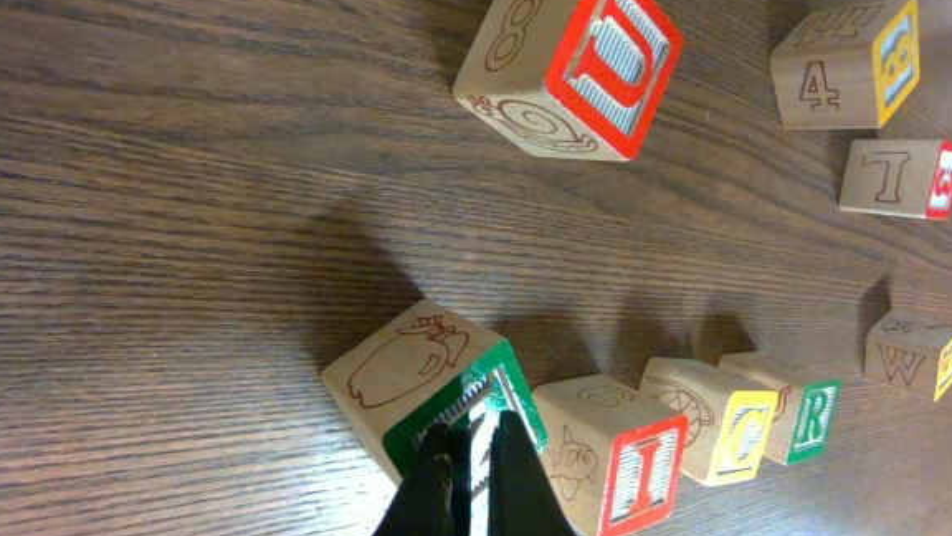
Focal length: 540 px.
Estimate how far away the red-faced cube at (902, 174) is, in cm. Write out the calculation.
Real size ≈ 3.0 cm
Endpoints: (899, 215), (906, 141)
Size in pixels = sqrt((906 - 899)^2 + (215 - 141)^2) = 74 px
Distance = focal length * real size / size in pixels = 540 * 3.0 / 74 = 21.9 cm
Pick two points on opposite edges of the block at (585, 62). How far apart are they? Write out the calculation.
Real size ≈ 4.1 cm
Endpoints: (486, 17), (661, 97)
Size in pixels = sqrt((661 - 486)^2 + (97 - 17)^2) = 192 px
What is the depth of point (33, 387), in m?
0.088
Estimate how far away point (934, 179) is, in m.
0.207
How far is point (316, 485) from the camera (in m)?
0.120
